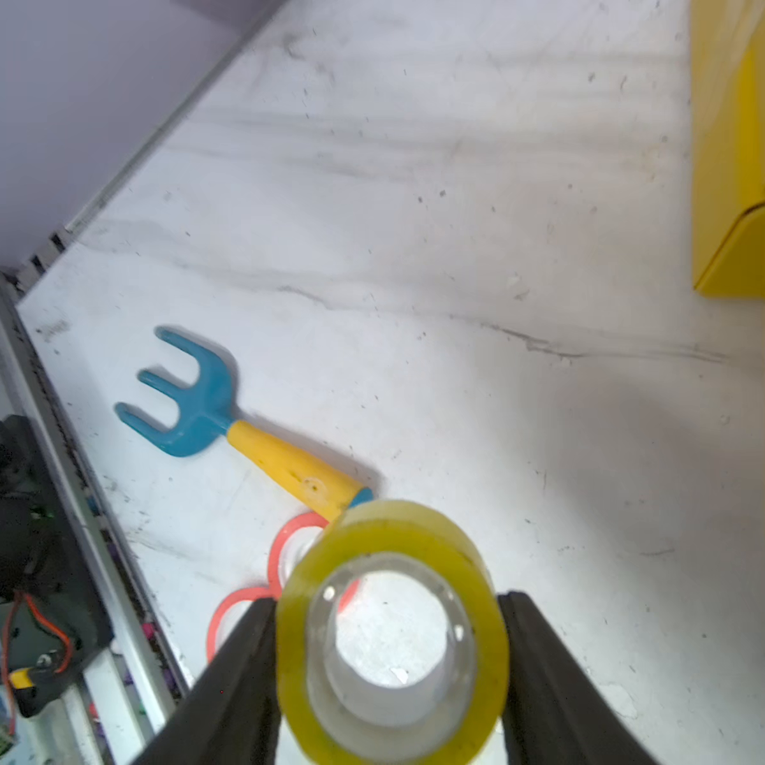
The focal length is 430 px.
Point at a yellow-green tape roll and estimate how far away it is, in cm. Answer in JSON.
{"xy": [353, 721], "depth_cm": 8.3}
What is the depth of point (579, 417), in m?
0.225
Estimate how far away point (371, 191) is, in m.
0.311
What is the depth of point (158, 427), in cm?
31.0
